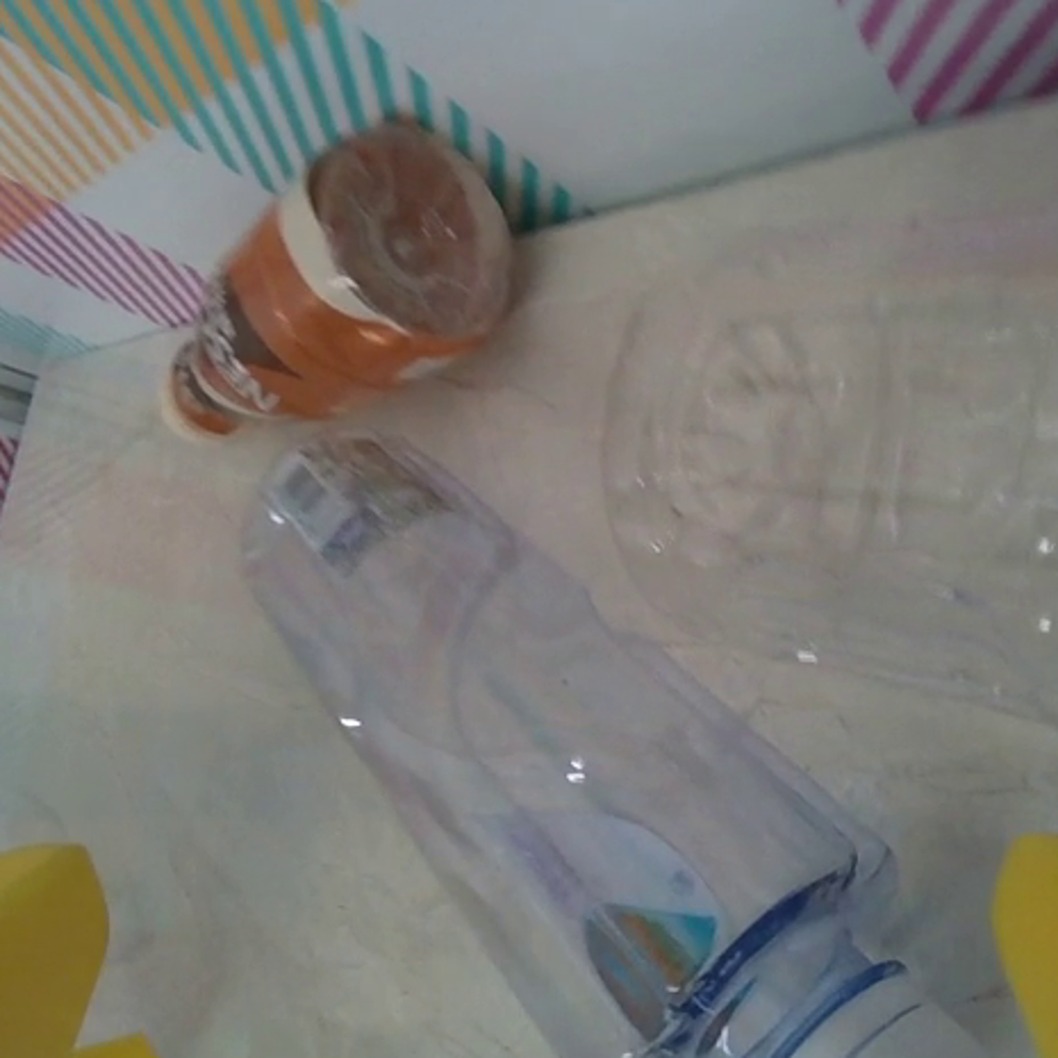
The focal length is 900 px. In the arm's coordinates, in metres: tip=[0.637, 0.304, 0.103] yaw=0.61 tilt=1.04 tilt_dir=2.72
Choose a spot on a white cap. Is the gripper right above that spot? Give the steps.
White cap: pixel (888, 1040)
Spot straight below the gripper: (729, 887)
Offset right in the picture ≈ 0.017 m
Offset up in the picture ≈ -0.018 m
Picture right, in the arm's axes = (cos(yaw), sin(yaw)) = (cos(0.61), sin(0.61)) = (0.820, 0.573)
Picture up, in the arm's axes = (-sin(yaw), cos(yaw)) = (-0.573, 0.820)
Move = offset right × picture right + offset up × picture up = 0.017 × (0.820, 0.573) + (-0.018) × (-0.573, 0.820) = (0.024, -0.005) m
New position = tip + move = (0.637, 0.304) + (0.024, -0.005) = (0.661, 0.299) m
Distance to move = √(0.024² + (-0.005)²) = 0.025 m
Lined up (within 0.02 m)? 0.025 ≥ 0.02, so no
